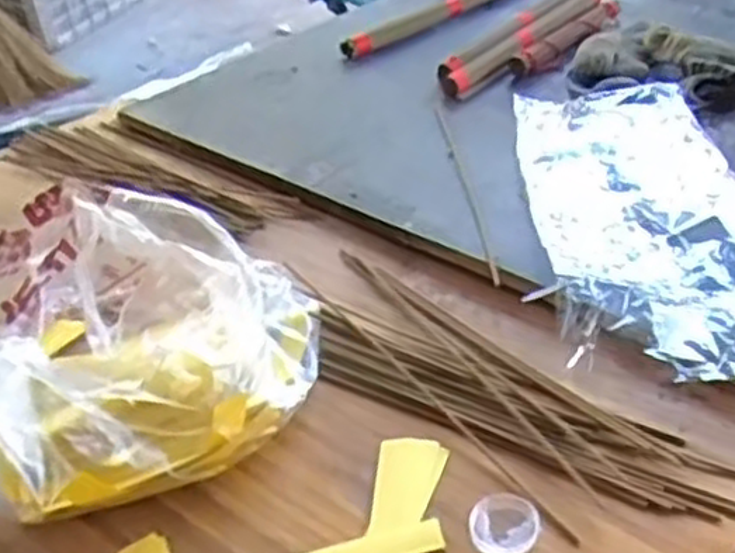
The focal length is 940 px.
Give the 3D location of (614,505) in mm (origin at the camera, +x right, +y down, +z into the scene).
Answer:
(137, 127, 512)

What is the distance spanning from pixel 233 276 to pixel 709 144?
419 mm

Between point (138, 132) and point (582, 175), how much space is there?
17.40 inches

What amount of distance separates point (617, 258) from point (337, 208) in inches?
9.73

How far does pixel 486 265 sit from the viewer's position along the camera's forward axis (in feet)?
2.24

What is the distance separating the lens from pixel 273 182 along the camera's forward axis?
0.82 m

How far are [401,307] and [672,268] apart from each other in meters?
0.19

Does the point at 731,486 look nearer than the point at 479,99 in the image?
Yes

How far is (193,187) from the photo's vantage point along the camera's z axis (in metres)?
0.83

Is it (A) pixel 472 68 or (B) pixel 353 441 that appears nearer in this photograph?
(B) pixel 353 441

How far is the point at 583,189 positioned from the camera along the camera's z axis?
711 millimetres

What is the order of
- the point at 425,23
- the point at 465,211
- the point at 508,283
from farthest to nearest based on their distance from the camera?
the point at 425,23
the point at 465,211
the point at 508,283

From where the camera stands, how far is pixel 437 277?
2.289ft

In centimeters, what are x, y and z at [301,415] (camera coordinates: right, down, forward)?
(-4.0, 8.6, 59.7)

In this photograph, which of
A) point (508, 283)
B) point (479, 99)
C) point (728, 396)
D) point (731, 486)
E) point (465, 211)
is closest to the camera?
point (731, 486)

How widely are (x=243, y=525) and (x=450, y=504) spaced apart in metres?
0.12

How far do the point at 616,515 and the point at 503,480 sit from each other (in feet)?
0.22

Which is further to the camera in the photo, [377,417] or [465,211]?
[465,211]

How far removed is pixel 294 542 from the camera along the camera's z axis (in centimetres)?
52.1

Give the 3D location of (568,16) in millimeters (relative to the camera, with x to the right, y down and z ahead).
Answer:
(227, -294, 1031)

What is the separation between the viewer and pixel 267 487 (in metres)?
0.56

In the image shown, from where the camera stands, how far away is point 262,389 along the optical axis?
0.57 meters

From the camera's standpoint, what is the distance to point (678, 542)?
488mm
